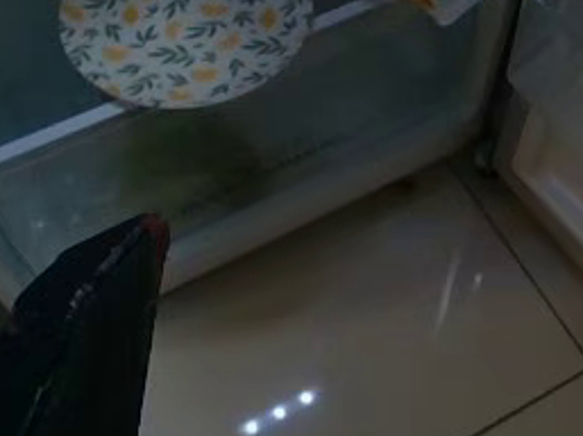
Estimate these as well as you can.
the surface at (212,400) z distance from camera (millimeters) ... 727
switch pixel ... not visible
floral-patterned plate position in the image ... (187,12)
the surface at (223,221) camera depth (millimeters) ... 693
